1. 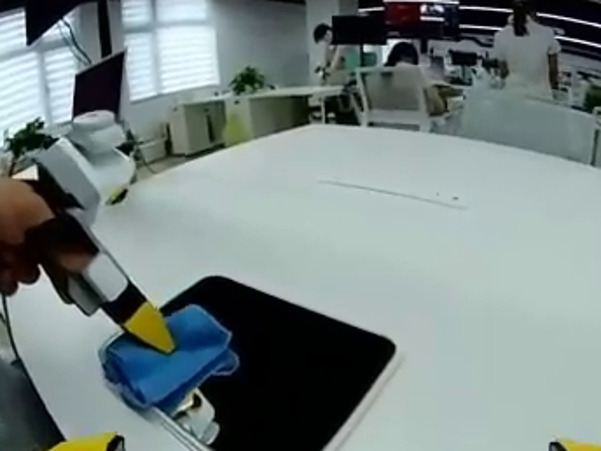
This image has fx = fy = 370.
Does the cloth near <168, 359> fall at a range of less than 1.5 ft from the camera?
Yes
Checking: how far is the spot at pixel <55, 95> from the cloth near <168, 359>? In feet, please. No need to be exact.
15 ft
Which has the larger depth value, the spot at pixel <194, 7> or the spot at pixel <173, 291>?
The spot at pixel <194, 7>
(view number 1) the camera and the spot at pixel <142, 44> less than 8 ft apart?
No
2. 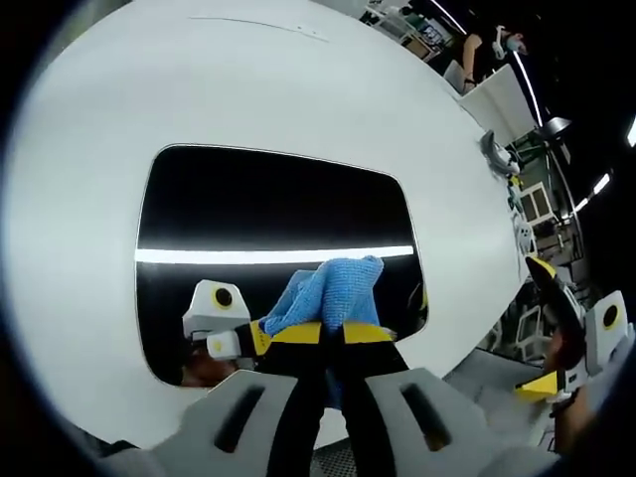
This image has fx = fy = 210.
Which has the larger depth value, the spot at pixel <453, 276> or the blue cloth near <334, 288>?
The spot at pixel <453, 276>
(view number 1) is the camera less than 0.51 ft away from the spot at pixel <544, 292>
No
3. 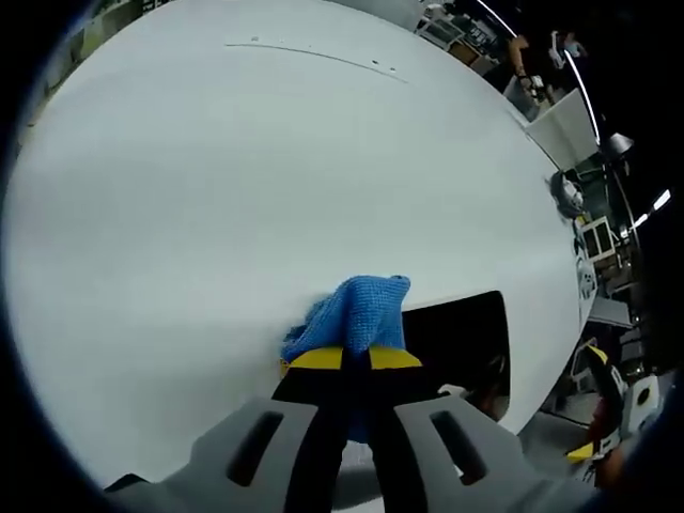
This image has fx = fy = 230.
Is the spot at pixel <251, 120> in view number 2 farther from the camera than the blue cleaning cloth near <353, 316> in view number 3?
Yes
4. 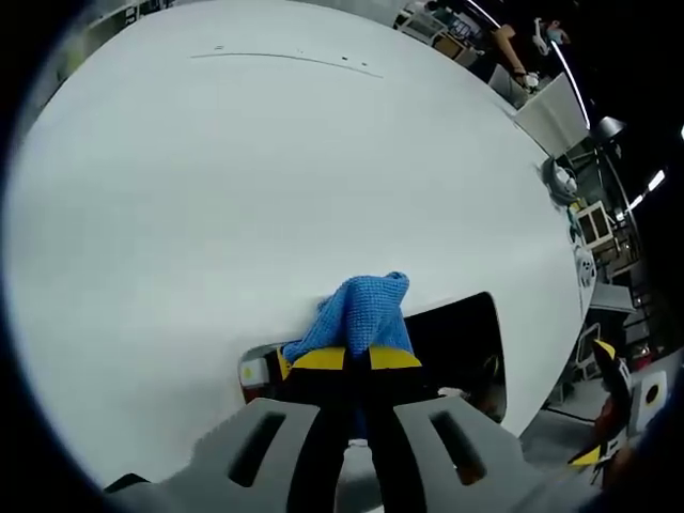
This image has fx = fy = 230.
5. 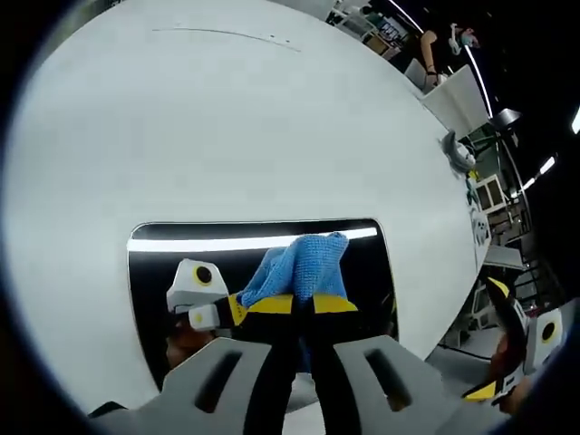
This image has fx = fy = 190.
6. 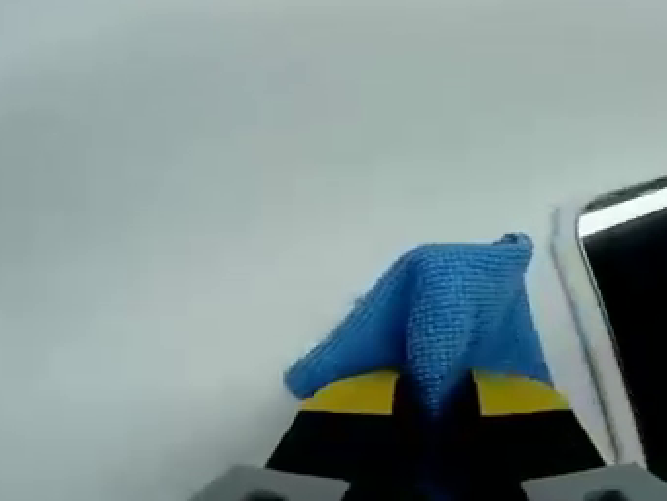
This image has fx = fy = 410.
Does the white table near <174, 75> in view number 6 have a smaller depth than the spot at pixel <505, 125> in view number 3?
Yes
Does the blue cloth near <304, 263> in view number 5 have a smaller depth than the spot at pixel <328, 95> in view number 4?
Yes
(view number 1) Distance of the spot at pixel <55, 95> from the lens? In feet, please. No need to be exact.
11 ft
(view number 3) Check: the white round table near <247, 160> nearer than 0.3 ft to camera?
No
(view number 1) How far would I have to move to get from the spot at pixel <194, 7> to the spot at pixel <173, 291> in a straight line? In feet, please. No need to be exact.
17 ft
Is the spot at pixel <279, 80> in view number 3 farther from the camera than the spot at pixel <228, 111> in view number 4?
Yes
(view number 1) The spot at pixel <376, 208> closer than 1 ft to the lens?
No
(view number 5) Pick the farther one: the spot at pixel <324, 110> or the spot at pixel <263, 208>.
The spot at pixel <324, 110>
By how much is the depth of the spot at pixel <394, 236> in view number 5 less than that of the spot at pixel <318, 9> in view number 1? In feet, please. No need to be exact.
17 ft
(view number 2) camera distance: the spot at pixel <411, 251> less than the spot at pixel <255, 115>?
No
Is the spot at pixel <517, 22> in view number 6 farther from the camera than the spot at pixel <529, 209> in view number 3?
No
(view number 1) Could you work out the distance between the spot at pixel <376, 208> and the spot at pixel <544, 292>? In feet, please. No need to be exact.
1 ft
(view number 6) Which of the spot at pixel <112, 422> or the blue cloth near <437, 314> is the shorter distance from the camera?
The blue cloth near <437, 314>
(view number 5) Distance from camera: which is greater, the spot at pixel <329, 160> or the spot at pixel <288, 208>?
The spot at pixel <329, 160>
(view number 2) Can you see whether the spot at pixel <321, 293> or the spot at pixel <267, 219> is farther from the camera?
The spot at pixel <267, 219>
